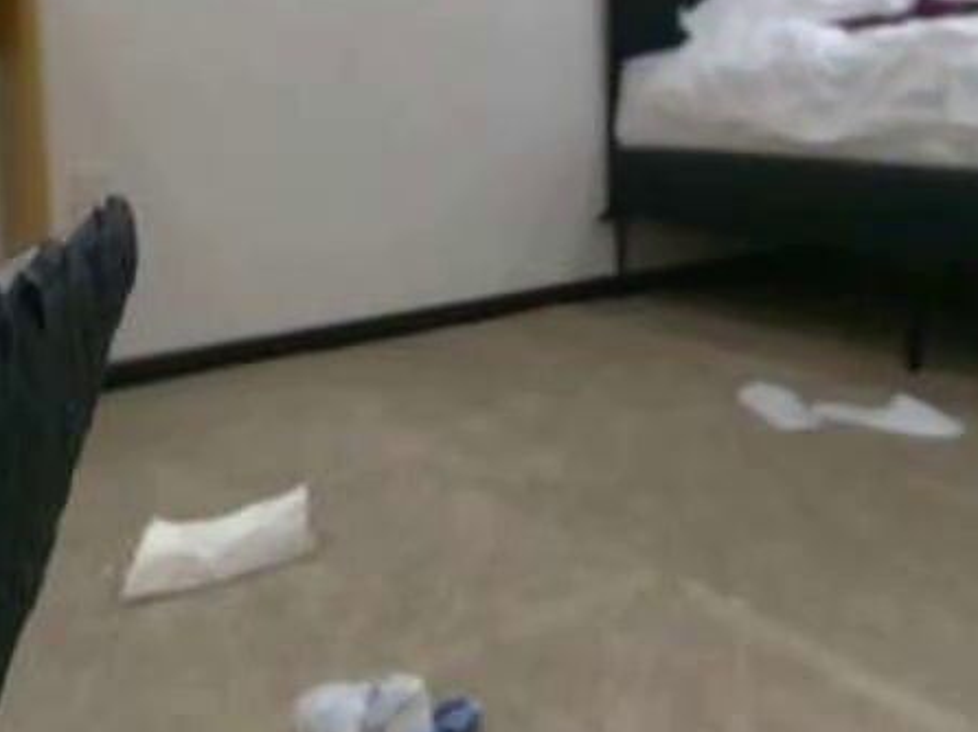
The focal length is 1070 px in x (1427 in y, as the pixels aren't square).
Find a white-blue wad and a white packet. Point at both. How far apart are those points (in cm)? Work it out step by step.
White-blue wad: pixel (387, 715), depth ≈ 107.6 cm
White packet: pixel (218, 540), depth ≈ 147.7 cm
Difference across the image ≈ 27.4 cm
Depth difference = 147.7 - 107.6 = 40.1 cm
Total distance = √(difference across the image² + depth difference²) = √(27.4² + 40.1²) = 48.6 cm
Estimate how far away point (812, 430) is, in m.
1.944
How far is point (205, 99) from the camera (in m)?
2.472
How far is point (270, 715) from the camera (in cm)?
115.2
